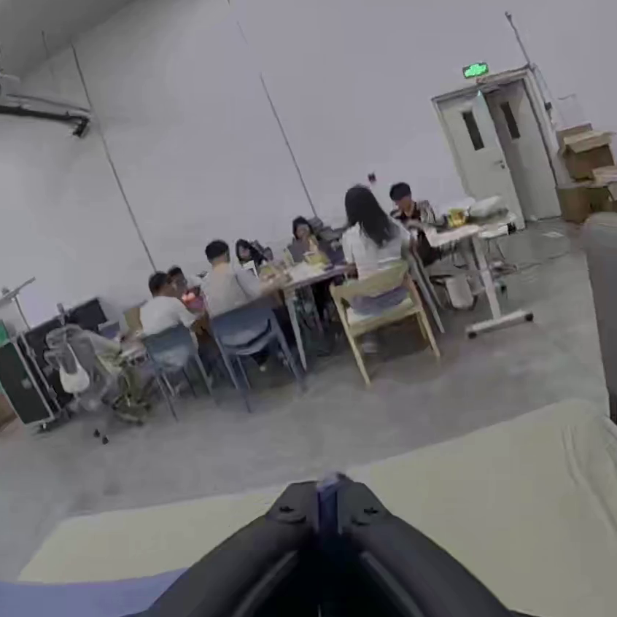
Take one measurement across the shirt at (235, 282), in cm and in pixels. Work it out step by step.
Actual size ≈ 41.9 cm
Edge pixels: (202, 294), (254, 276)
Size in the image = √((254 - 202)² + (294 - 276)²) = 55 px
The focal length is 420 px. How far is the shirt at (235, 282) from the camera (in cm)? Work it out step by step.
Distance from the camera = focal length · actual size / size in the image = 420 · 41.9 / 55 = 320.0 cm
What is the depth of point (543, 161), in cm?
537.1
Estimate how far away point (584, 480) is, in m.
0.765
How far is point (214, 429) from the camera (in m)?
2.997
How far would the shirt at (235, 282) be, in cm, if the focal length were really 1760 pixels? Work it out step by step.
Distance from the camera = focal length · actual size / size in the image = 1760 · 41.9 / 55 = 1340.8 cm
